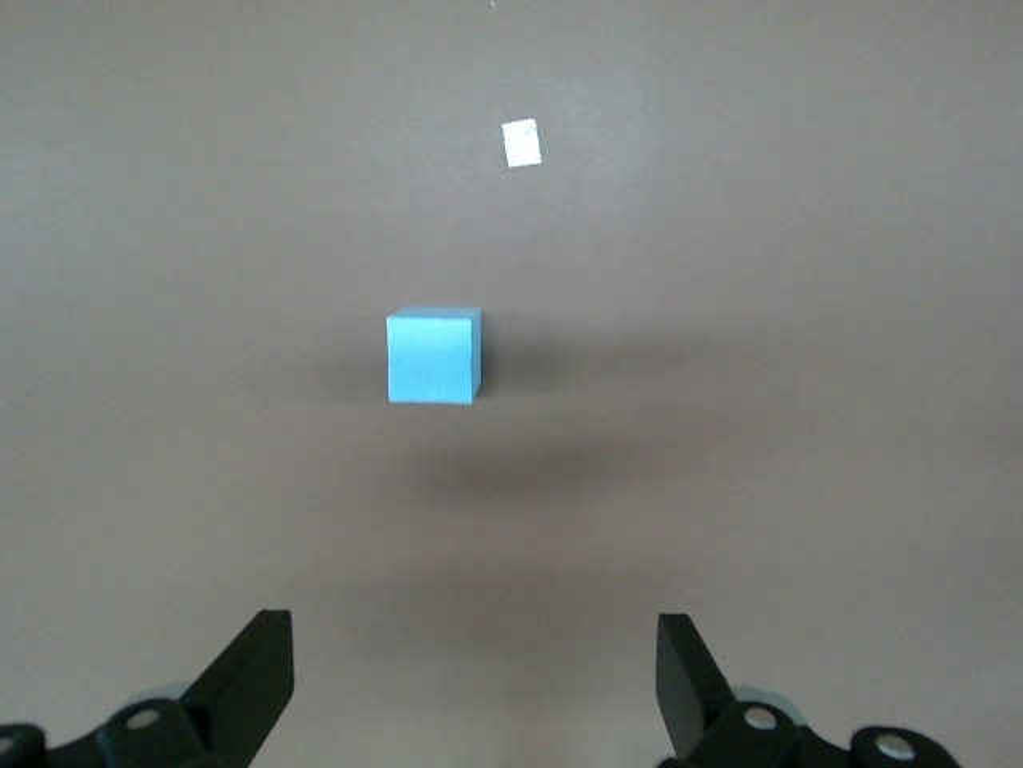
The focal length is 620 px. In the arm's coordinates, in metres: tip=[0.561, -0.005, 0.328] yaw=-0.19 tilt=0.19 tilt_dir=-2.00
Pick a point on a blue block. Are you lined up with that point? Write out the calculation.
Blue block: pixel (435, 343)
Spot straight below the gripper: (521, 353)
Error right in the image ≈ -0.059 m
Error up in the image ≈ 0.019 m
Image right, in the arm's axes = (cos(yaw), sin(yaw)) = (cos(-0.19), sin(-0.19)) = (0.982, -0.189)
Image up, in the arm's axes = (-sin(yaw), cos(yaw)) = (0.189, 0.982)
Move = error right × image right + error up × image up = -0.059 × (0.982, -0.189) + 0.019 × (0.189, 0.982) = (-0.054, 0.030) m
Goal = tip + move = (0.561, -0.005) + (-0.054, 0.030) = (0.507, 0.025) m
Distance to move = √((-0.054)² + 0.030²) = 0.062 m
Lined up (within 0.02 m)? 0.062 ≥ 0.02, so no
